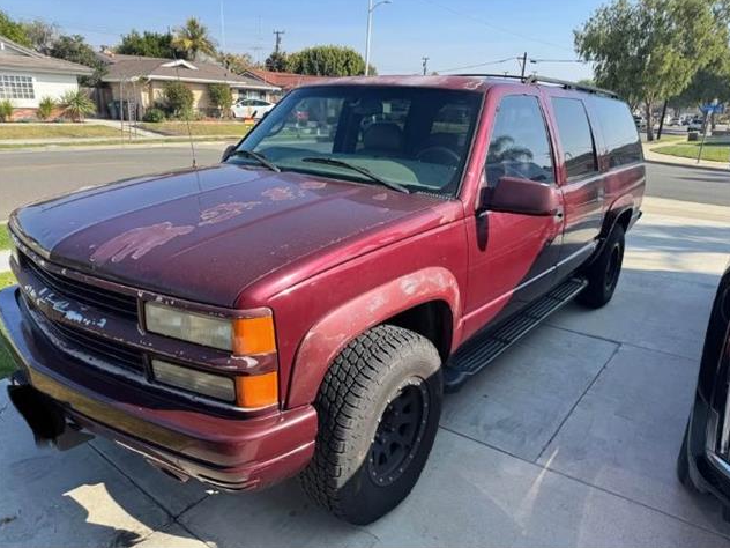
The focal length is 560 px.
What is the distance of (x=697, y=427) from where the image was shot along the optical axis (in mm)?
2506

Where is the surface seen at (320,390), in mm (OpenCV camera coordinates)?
(-166, 433, 2109)

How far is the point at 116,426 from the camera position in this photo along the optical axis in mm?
2025

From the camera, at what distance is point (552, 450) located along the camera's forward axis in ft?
10.1

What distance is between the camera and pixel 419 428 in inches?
104

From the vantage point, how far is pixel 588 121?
14.2 feet

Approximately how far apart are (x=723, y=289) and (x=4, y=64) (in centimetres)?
3829

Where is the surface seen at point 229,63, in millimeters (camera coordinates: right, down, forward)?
(-13525, -21012, 56313)

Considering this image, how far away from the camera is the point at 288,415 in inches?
76.9

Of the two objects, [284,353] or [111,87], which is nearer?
[284,353]

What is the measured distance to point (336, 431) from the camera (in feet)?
6.91

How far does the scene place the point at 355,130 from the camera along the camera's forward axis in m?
3.35

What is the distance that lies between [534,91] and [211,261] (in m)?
2.56

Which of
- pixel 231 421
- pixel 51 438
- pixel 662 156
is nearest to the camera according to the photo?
pixel 231 421

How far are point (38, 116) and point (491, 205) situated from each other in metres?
36.5

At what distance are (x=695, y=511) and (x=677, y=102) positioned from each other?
62895 millimetres

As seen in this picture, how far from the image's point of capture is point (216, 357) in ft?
6.02

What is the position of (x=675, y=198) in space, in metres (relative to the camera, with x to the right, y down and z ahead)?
(7.70, -1.88, 14.03)

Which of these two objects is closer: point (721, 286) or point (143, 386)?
point (143, 386)

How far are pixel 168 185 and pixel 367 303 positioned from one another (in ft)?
4.55

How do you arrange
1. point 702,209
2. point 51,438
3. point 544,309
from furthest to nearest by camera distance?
point 702,209, point 544,309, point 51,438

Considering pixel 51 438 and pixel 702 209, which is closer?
pixel 51 438

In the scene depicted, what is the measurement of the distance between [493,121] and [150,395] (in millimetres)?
2182
